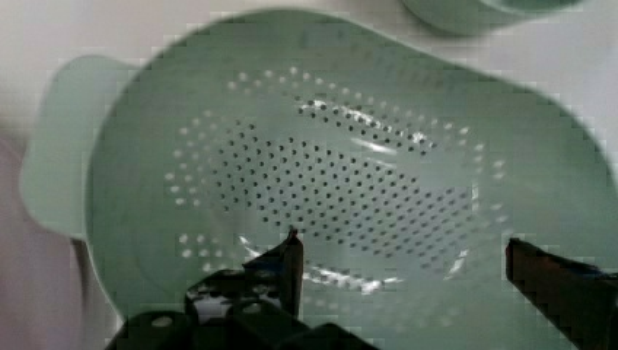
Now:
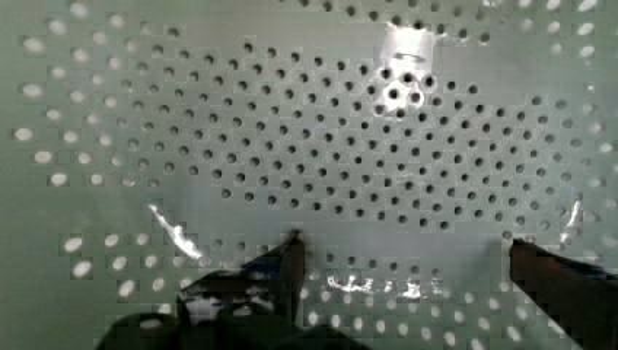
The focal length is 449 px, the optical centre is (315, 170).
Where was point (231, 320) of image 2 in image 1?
on the gripper
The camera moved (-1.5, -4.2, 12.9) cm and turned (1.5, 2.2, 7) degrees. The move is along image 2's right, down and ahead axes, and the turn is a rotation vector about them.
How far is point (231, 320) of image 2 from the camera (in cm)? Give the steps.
Same point in image 1: it moves with the camera, so can't triangulate
Depth ≈ 10.1 cm
